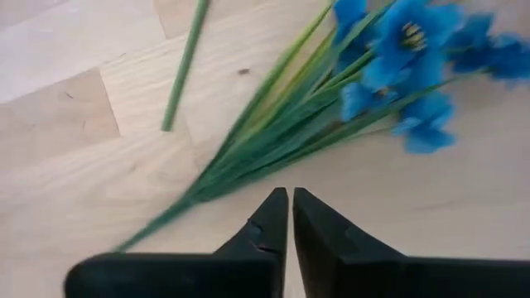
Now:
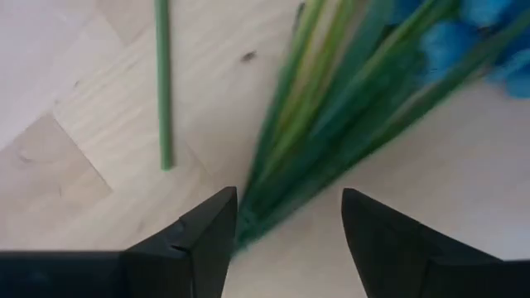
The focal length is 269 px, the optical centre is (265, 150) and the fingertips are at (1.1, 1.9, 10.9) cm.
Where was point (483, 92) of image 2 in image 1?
[390, 142]
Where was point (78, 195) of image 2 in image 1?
[94, 131]
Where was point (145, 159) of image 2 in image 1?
[151, 119]
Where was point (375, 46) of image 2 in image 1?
[321, 87]
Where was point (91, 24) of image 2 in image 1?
[147, 18]
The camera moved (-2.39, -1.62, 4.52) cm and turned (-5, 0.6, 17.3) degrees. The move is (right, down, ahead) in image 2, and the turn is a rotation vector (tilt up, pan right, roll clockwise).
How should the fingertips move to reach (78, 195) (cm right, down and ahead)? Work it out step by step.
Match in image 1: (94, 131)
Lens distortion: small
Corrected for the turn = (94, 131) rotated by (5, -0.6, -17.3) degrees = (88, 160)
Shift in y = 160 - 195 = -35 px
Pixels from centre = 160 - 150 = 10 px
Depth = (focal length * move down - pixels from centre * move ahead) / shift = (269 * (-1.62) - 10 * 4.52) / (-35) = (-435.78 - 45.2) / (-35) = -480.98 / (-35) = 13.7 cm
Right of the camera ~ -9.7 cm
Down from the camera ~ 2.3 cm
Offset = (right, down, depth) - fingertips = (-9.7, 2.3, 13.7) - (1.1, 1.9, 10.9) = (-10.8, 0.4, 2.8) cm
If I closed now, would that point be between the fingertips? no
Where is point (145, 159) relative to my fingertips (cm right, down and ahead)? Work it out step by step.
Match in image 1: (151, 119)
Lens distortion: small
Corrected for the turn = (151, 119) rotated by (5, -0.6, -17.3) degrees = (139, 132)
Shift in y = 132 - 159 = -27 px
Pixels from centre = 132 - 150 = -18 px
Depth = (focal length * move down - pixels from centre * move ahead) / shift = (269 * (-1.62) - (-18) * 4.52) / (-27) = (-435.78 - (-81.36)) / (-27) = -354.42 / (-27) = 13.1 cm
Right of the camera = (x - centre x) * depth / focal length = (145 - 265) * 13.1 / 269 = -5.8 cm
Down from the camera = (y - centre y) * depth / focal length = (159 - 150) * 13.1 / 269 = 0.4 cm
Offset = (right, down, depth) - fingertips = (-5.8, 0.4, 13.1) - (1.1, 1.9, 10.9) = (-6.9, -1.5, 2.2) cm
If I closed now, would that point be between the fingertips? no
